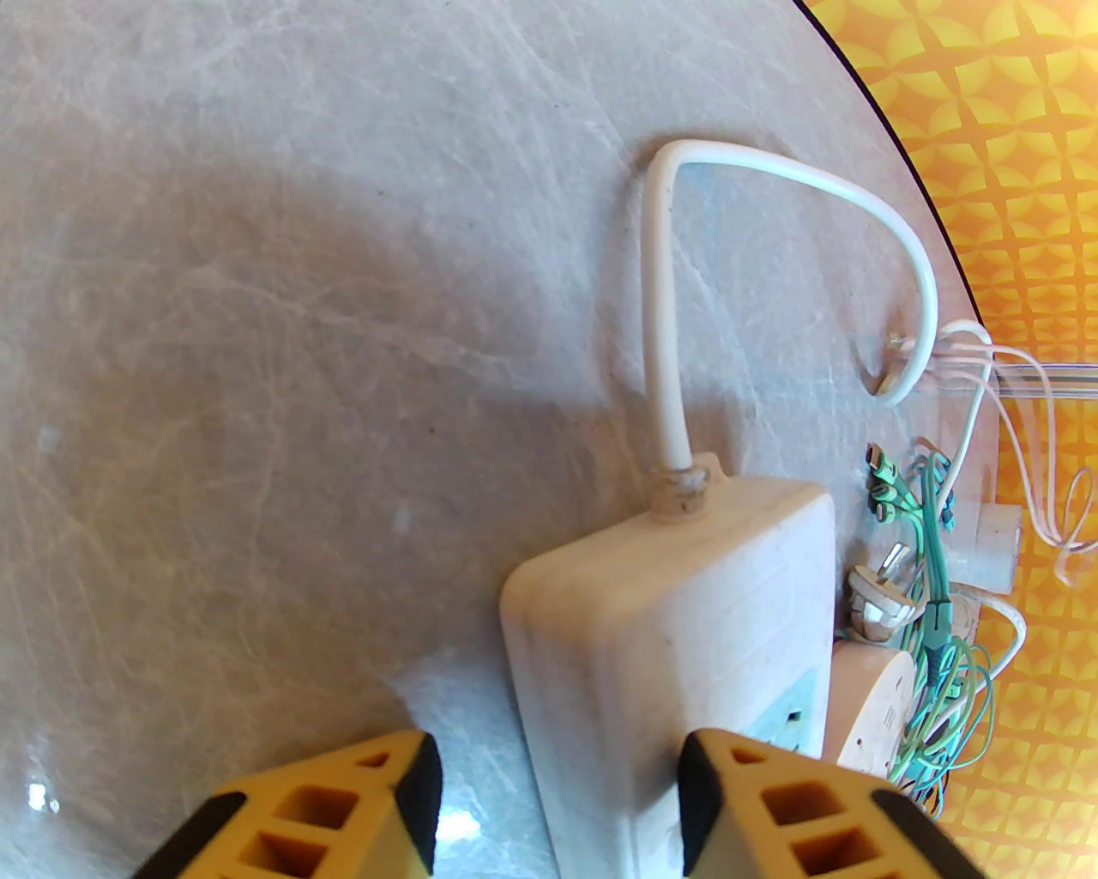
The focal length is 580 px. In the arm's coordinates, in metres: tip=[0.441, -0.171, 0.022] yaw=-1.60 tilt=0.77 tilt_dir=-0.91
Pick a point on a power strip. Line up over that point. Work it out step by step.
Power strip: at (677, 618)
Spot straight below the gripper: (477, 703)
Gap right in the picture ≈ 0.020 m
Gap up in the picture ≈ 0.020 m
Picture right, in the arm's axes = (cos(yaw), sin(yaw)) = (cos(-1.60), sin(-1.60)) = (-0.029, -1.000)
Picture up, in the arm's axes = (-sin(yaw), cos(yaw)) = (1.000, -0.029)
Move = gap right * picture right + gap up * picture up = 0.020 * (-0.029, -1.000) + 0.020 * (1.000, -0.029) = (0.019, -0.021) m
New position = tip + move = (0.441, -0.171) + (0.019, -0.021) = (0.460, -0.192) m
Distance to move = sqrt(0.019^2 + (-0.021)^2) = 0.028 m
Lined up already (within 0.02 m)? 0.028 >= 0.02, so no
